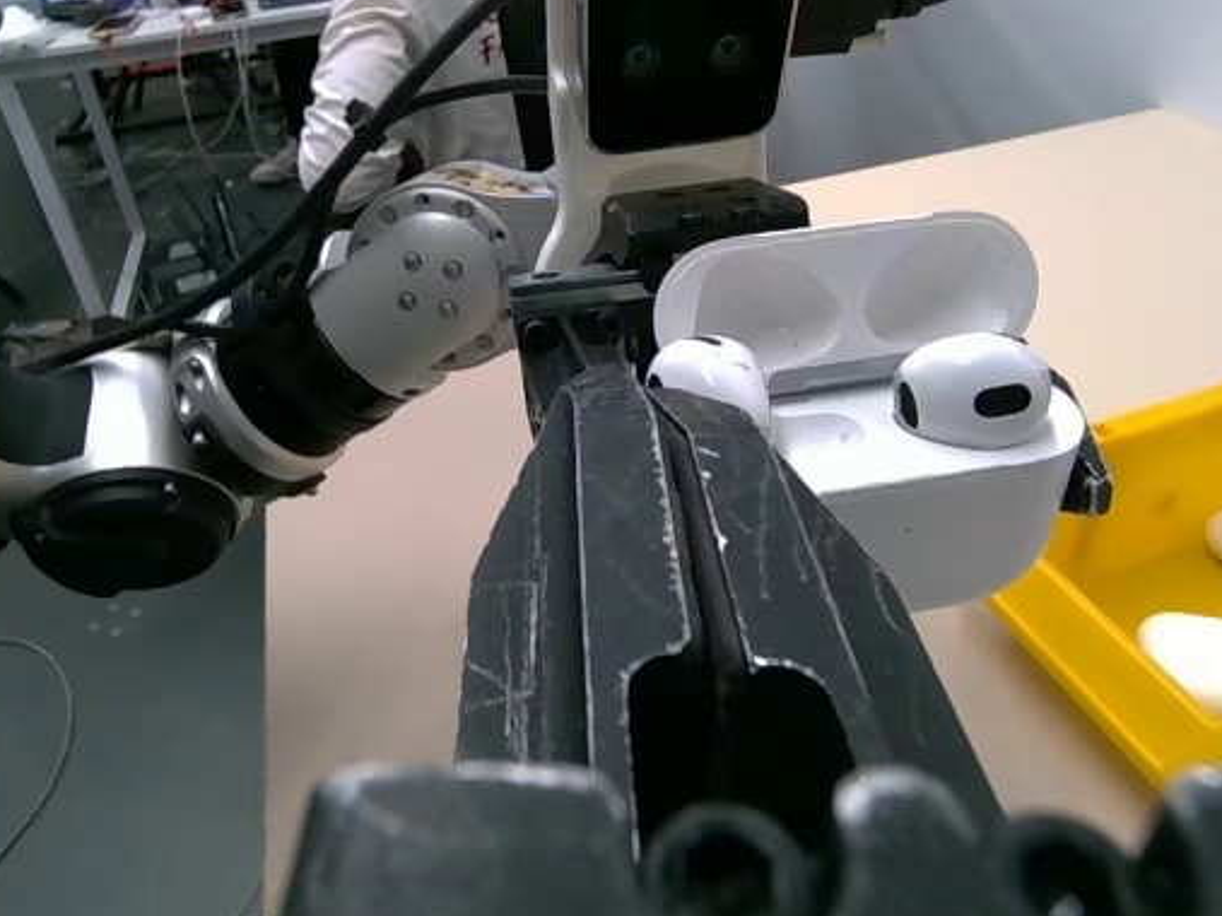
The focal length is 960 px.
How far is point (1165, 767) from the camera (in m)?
0.275
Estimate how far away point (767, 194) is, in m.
0.190
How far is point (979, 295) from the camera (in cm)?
12.5
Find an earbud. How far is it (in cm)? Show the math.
Position in the image: (974, 389)
Opposite edges: (895, 391), (1049, 391)
Apparent size = 1049 - 895 = 154 px
Real size ≈ 1.7 cm
Distance from the camera = focal length × real size / apparent size = 960 × 1.7 / 154 = 10.6 cm
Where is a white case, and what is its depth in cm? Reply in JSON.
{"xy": [830, 304], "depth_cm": 12.4}
